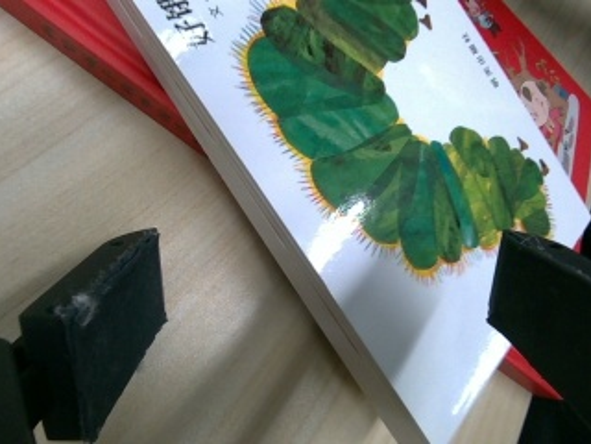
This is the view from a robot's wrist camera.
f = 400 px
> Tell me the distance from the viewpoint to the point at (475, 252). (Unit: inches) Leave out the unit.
5.1
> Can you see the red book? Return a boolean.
True
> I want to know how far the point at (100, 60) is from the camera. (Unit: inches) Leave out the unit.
4.2
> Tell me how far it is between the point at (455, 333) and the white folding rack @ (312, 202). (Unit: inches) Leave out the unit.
White folding rack not found.
